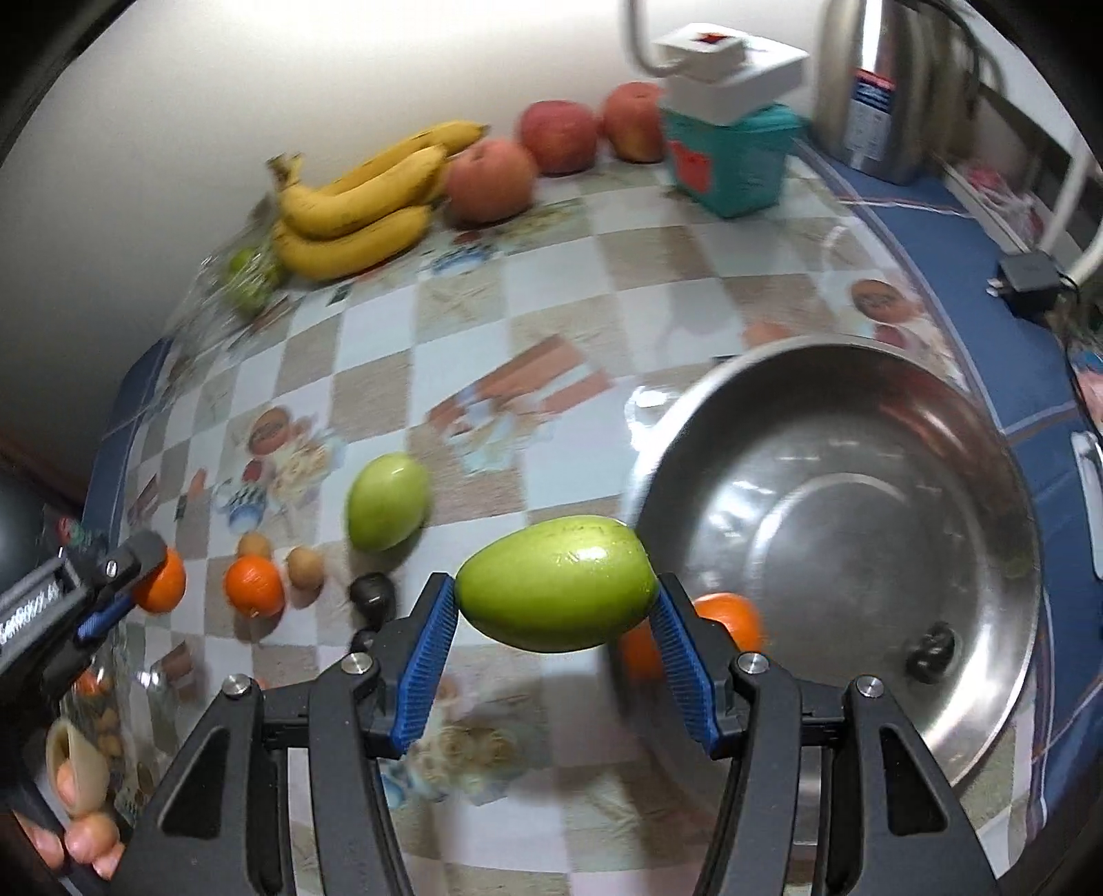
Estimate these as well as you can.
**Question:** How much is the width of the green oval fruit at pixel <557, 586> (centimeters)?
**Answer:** I'd say 3.5 cm.

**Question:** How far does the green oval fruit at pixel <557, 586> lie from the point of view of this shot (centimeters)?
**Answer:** Somewhere near 9.9 cm.

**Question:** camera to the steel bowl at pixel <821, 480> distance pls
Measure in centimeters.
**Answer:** About 17.6 cm.

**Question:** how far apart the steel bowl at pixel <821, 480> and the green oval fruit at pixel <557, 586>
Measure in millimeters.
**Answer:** roughly 153 mm

